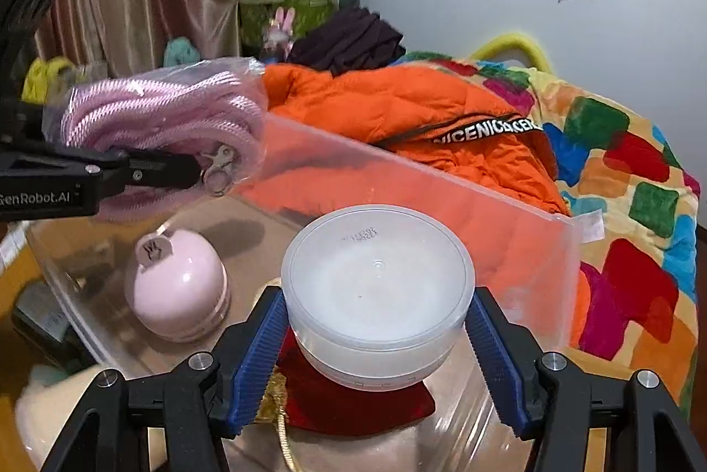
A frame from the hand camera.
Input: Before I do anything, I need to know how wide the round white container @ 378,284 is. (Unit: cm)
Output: That'd be about 5.9 cm.
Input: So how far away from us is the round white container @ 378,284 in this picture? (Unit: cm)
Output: Its depth is about 10.7 cm.
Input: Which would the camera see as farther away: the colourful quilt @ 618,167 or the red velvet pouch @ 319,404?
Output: The colourful quilt is further away.
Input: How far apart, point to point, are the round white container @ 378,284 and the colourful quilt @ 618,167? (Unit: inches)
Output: Straight line: 26.4 in.
